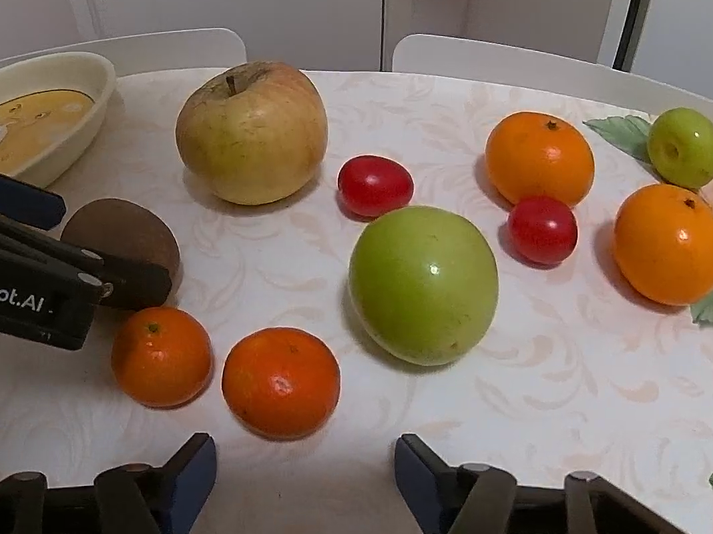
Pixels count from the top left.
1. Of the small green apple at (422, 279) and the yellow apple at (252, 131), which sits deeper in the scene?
When the small green apple at (422, 279) and the yellow apple at (252, 131) are compared by camera distance, the farther is the yellow apple.
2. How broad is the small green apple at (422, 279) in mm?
The small green apple at (422, 279) measures 53mm across.
